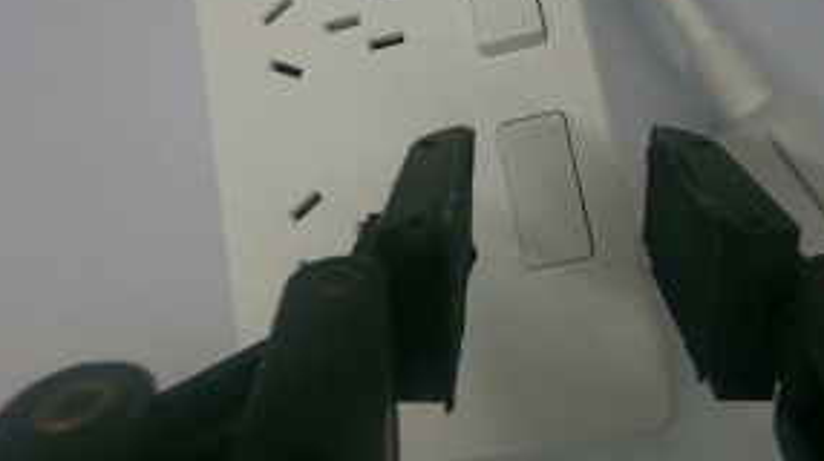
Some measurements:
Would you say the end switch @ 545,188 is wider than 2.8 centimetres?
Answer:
Nope.
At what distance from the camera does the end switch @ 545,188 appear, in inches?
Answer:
~4.9 inches.
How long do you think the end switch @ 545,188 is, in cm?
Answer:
~3.0 centimetres.
